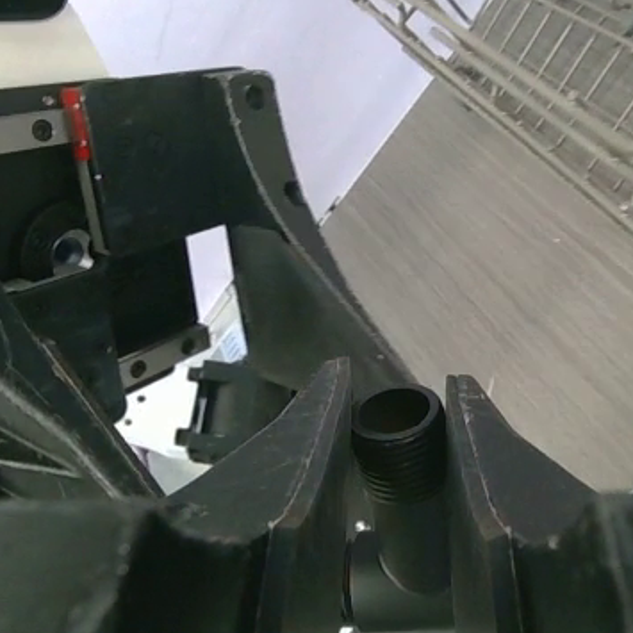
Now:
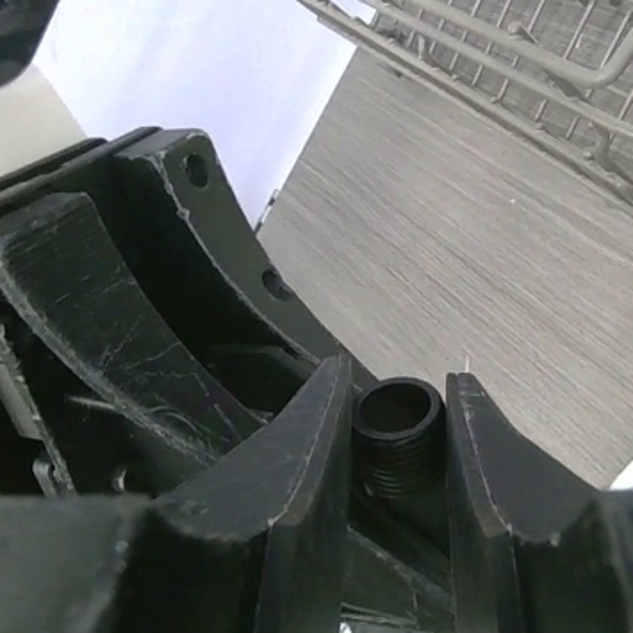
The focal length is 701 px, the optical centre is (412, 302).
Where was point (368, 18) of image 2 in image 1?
[447, 56]
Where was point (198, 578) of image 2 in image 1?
on the gripper
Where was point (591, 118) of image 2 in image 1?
[631, 179]
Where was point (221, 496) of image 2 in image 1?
on the gripper
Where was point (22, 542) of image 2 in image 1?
on the gripper
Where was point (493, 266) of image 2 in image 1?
[528, 297]
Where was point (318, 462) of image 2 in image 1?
on the gripper
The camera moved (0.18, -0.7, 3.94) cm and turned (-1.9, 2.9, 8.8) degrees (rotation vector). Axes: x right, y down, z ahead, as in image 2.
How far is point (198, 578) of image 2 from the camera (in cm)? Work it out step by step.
Same point in image 1: it moves with the camera, so can't triangulate
Depth by eye ≈ 4.7 cm
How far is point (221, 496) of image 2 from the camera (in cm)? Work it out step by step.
Same point in image 1: it moves with the camera, so can't triangulate
Depth by eye ≈ 8.0 cm
